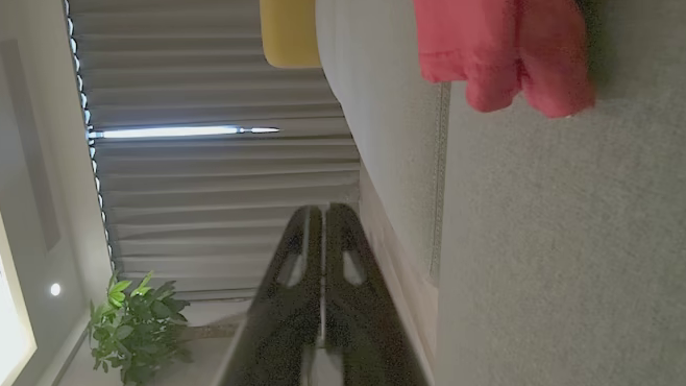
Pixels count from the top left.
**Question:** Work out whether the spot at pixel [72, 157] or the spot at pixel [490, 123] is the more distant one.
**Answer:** The spot at pixel [72, 157]

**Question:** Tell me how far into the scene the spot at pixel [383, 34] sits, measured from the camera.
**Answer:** 2.3 ft

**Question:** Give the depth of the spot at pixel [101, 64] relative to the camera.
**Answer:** 11.7 ft

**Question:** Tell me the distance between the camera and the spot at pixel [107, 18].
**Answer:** 11.3 ft

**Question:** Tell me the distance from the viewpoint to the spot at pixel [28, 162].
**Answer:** 11.3 ft

